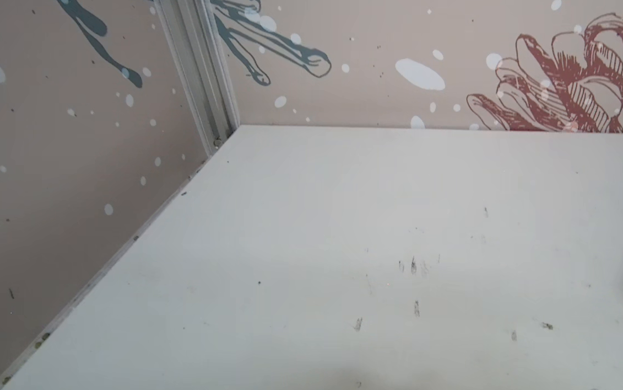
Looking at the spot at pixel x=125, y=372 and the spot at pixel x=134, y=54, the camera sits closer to the spot at pixel x=125, y=372.
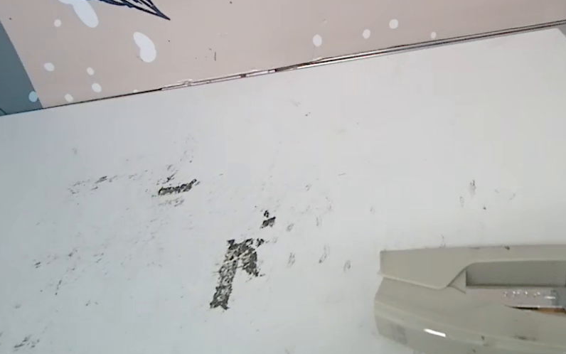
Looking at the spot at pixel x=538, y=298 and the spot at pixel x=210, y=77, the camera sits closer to the spot at pixel x=538, y=298.
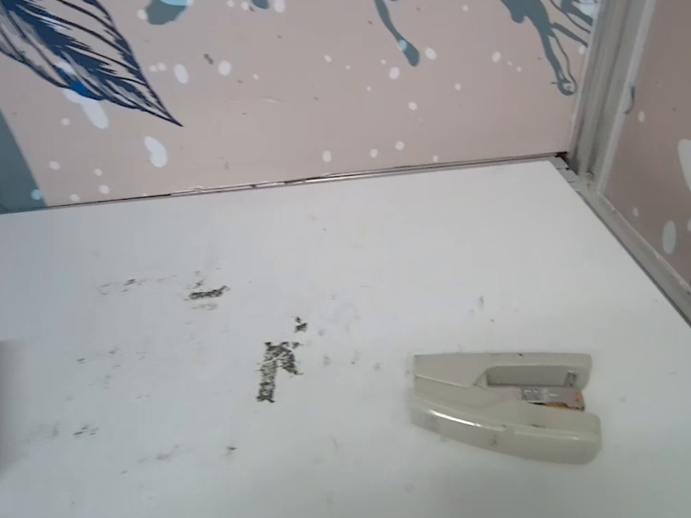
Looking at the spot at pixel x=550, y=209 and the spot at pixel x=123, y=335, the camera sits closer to the spot at pixel x=123, y=335.
